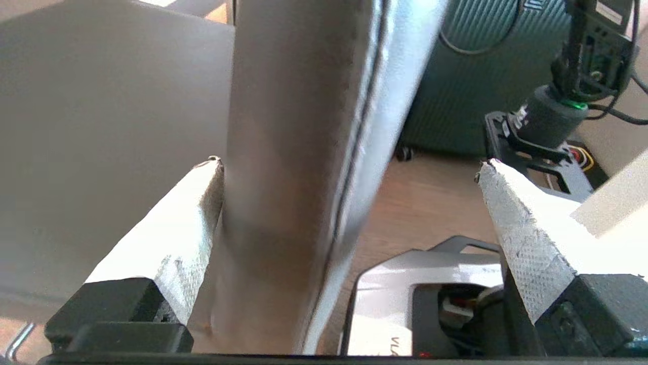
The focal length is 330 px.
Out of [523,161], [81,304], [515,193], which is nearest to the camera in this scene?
[81,304]

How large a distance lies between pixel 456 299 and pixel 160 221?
1.947 ft

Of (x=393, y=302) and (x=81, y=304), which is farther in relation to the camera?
(x=393, y=302)

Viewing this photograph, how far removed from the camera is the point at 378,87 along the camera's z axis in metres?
0.09

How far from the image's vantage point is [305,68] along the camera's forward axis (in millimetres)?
81

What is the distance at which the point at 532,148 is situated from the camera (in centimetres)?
49.0

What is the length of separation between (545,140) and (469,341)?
33.1 cm

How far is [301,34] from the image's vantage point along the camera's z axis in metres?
0.08

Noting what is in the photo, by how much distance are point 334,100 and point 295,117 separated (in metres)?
0.01

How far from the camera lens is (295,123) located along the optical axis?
0.09 meters

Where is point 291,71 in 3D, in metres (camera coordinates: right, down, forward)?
(-0.008, -0.029, 0.081)

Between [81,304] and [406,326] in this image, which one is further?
[406,326]

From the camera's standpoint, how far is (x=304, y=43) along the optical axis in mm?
78

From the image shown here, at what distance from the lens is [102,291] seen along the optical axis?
0.08m

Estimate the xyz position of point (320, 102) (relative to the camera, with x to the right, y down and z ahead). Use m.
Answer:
(-0.001, -0.022, 0.085)

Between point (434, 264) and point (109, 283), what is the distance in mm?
609

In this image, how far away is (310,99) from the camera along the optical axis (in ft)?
0.28

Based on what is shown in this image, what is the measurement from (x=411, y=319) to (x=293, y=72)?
0.54m

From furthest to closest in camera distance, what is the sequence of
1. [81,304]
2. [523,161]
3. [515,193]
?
1. [523,161]
2. [515,193]
3. [81,304]

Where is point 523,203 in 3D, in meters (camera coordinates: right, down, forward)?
(0.063, 0.005, 0.103)

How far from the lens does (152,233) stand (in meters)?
0.09
